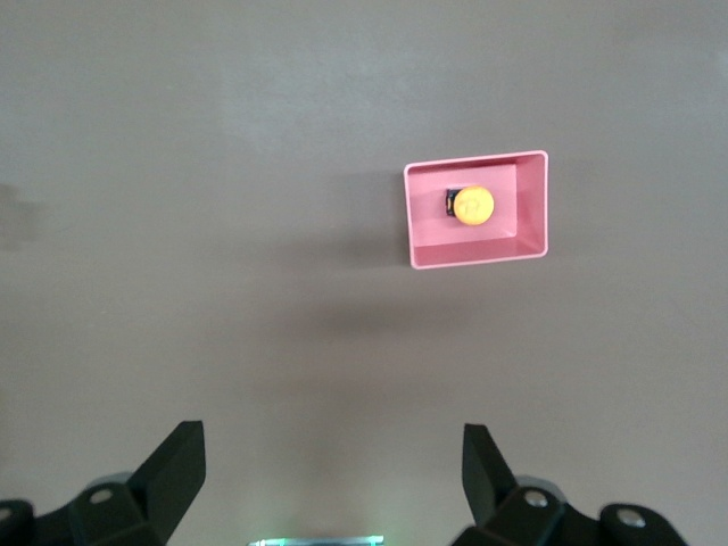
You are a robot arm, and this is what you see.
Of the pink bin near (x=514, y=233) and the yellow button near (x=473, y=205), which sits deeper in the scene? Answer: The pink bin.
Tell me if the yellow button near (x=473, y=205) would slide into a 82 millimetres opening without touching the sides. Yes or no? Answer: Yes.
